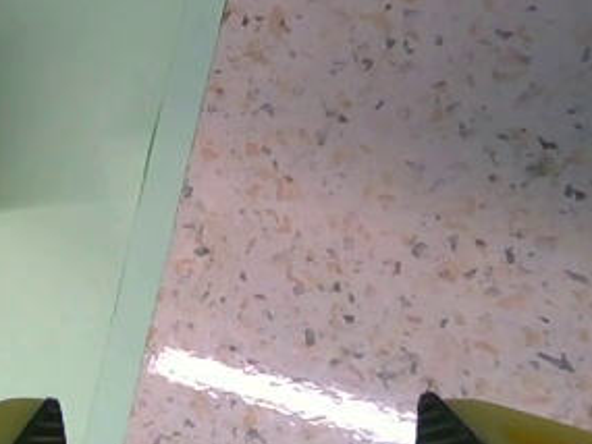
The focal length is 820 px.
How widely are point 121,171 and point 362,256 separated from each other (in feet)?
0.17

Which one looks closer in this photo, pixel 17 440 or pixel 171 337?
pixel 17 440

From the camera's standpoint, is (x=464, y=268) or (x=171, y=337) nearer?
(x=464, y=268)

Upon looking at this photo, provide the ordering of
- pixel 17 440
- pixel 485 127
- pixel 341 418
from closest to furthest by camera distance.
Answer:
pixel 17 440, pixel 485 127, pixel 341 418

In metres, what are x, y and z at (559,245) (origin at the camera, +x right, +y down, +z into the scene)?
(0.040, 0.003, 0.129)

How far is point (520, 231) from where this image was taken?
131mm

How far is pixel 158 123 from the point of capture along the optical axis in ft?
0.51

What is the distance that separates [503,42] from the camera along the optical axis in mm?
126

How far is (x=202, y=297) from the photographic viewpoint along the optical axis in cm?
15.9

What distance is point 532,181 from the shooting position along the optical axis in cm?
12.8

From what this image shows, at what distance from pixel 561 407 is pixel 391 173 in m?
0.04

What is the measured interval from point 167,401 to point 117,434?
0.055ft

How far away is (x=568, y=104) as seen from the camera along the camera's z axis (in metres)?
0.12

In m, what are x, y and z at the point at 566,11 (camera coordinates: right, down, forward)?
(0.040, -0.031, 0.121)

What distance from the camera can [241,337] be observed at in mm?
157

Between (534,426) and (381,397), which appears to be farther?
(381,397)

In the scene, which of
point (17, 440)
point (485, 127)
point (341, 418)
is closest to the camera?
point (17, 440)

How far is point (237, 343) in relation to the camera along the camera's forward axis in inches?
6.21

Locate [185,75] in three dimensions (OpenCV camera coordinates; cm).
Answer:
(-2.1, -2.8, 15.1)

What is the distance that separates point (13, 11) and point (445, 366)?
0.367 ft

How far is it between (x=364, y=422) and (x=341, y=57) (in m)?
0.06

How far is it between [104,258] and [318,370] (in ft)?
0.17

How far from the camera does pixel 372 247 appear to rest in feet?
0.47
